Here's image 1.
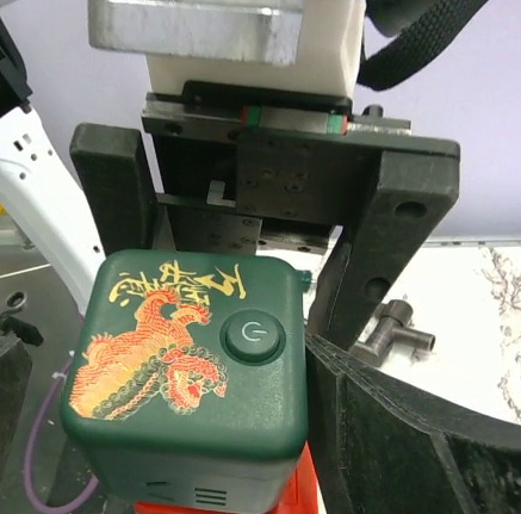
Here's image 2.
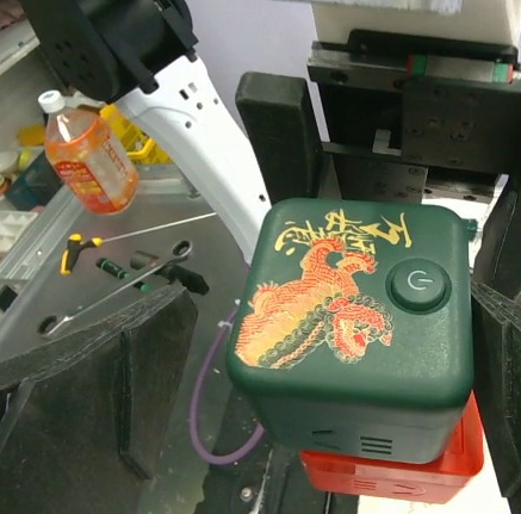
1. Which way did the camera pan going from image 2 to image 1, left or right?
right
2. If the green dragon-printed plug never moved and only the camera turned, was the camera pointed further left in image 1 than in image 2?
no
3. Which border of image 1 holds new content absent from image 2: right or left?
right
